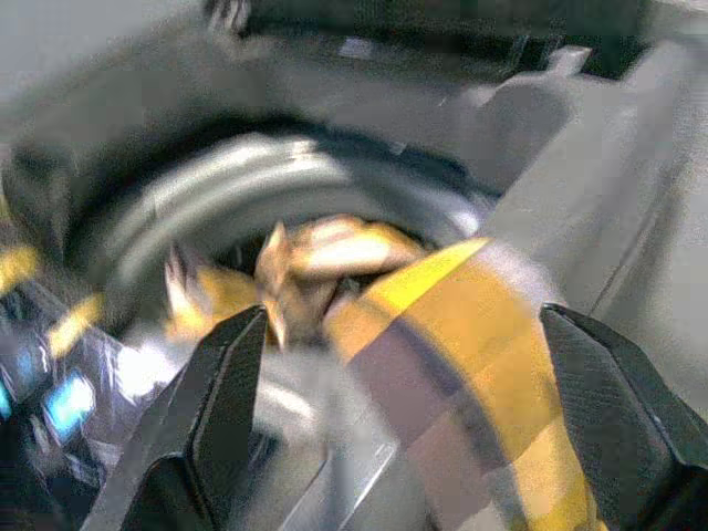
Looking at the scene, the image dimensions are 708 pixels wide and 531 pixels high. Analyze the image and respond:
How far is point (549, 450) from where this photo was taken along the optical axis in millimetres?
105

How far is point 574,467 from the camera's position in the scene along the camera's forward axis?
103 millimetres

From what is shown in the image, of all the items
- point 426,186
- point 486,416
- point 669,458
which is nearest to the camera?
point 669,458

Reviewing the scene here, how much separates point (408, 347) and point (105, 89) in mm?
446

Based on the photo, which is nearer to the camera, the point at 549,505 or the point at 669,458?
the point at 669,458

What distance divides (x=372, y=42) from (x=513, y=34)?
12.0cm

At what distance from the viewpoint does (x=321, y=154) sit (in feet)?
1.651

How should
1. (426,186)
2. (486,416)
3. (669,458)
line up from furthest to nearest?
(426,186)
(486,416)
(669,458)

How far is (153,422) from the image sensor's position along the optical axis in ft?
0.238

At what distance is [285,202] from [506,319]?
1.530 feet

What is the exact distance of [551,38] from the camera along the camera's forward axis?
29.2 centimetres

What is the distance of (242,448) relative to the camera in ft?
0.289

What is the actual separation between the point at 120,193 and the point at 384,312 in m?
0.440

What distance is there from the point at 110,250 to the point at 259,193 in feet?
0.573

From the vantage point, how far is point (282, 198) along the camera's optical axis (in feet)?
1.805

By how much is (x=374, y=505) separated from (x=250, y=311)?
54mm

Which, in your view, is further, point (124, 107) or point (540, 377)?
point (124, 107)

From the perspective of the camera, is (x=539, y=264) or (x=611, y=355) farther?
(x=539, y=264)

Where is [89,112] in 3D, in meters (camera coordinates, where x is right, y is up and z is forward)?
(-0.252, 0.142, 0.424)

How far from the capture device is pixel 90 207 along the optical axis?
1.470ft

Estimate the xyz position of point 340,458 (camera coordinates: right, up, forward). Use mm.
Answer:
(-3, -50, 114)

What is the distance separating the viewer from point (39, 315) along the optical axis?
174 millimetres

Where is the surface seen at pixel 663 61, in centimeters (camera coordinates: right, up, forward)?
(17.2, 11.1, 24.7)
